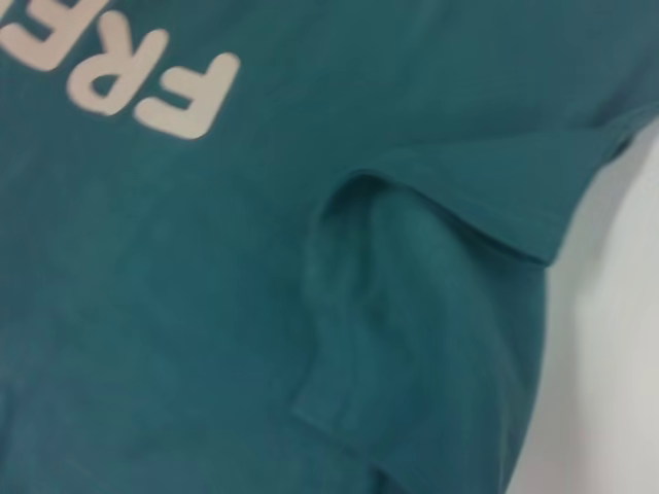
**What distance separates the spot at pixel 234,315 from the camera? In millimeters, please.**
Relative to the camera, the spot at pixel 234,315 sits at a depth of 255 mm.

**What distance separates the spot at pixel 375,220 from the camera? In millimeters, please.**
Relative to the camera, the spot at pixel 375,220 sits at a depth of 262 mm.

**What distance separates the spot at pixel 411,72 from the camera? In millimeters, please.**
Relative to the camera, the spot at pixel 411,72 sits at a depth of 288 mm.

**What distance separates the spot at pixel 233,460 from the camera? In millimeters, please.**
Relative to the camera, the spot at pixel 233,460 sits at a depth of 239 mm.

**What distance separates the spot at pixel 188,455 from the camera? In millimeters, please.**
Relative to the camera, the spot at pixel 188,455 sits at a depth of 240 mm.

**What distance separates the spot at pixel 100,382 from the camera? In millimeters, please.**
Relative to the camera, the spot at pixel 100,382 sits at a depth of 248 mm.

